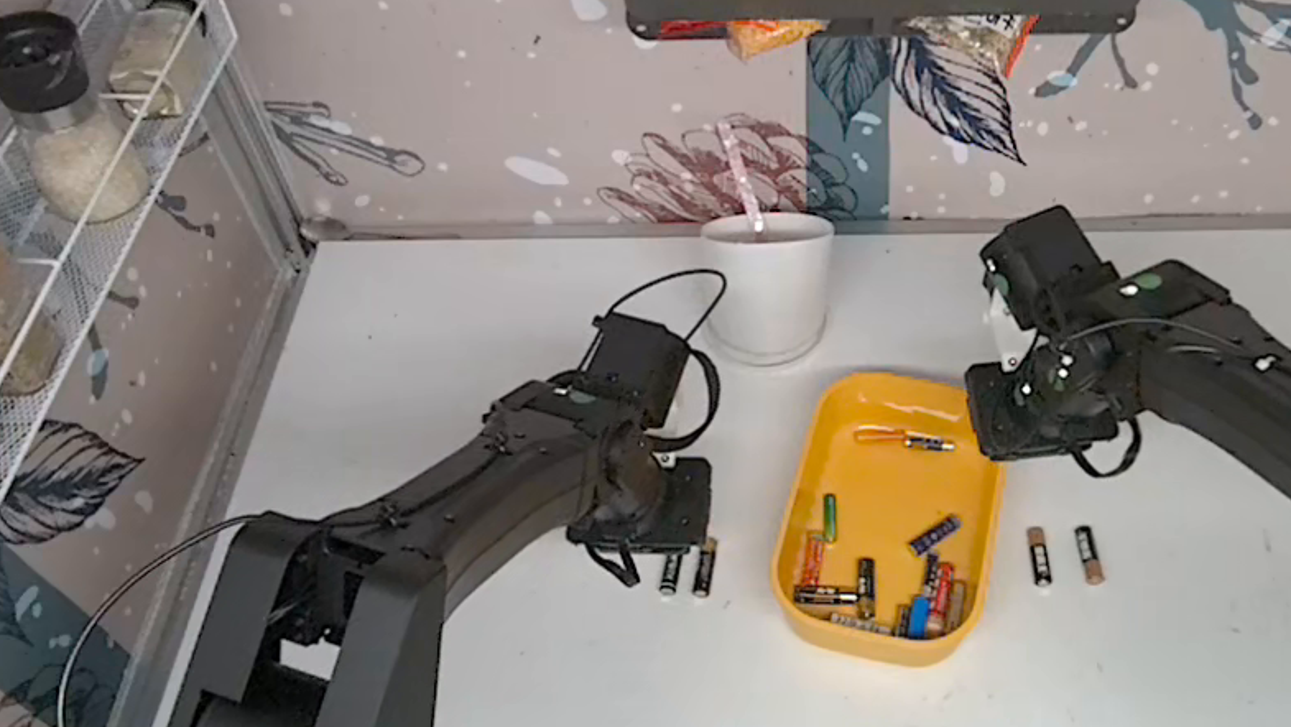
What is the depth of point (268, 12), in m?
1.092
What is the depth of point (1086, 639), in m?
0.952
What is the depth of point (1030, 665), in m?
0.935
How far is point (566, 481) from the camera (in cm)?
65.8
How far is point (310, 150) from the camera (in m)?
1.213
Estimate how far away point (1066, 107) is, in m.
1.199
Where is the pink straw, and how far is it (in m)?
(745, 191), 1.100 m
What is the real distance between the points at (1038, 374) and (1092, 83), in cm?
50.1
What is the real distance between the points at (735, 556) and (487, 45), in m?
0.534
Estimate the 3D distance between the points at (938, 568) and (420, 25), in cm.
67.3
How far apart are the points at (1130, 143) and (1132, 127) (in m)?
0.018
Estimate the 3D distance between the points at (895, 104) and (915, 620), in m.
0.519
